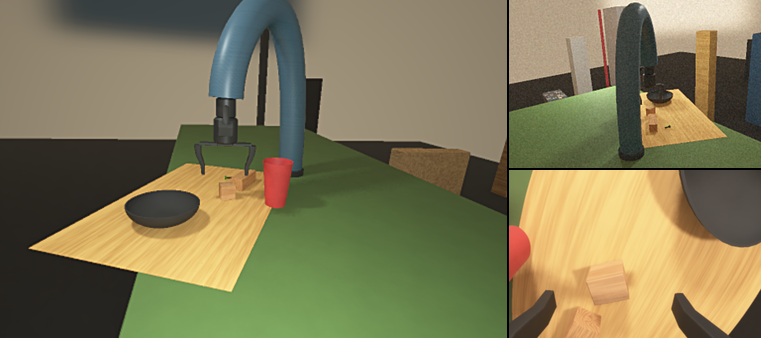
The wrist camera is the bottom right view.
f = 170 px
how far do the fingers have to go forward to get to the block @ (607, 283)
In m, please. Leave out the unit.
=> 0.026
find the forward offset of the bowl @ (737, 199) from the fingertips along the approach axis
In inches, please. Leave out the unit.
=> 2.4
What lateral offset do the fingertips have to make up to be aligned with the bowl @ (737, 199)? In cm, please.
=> right 14.2
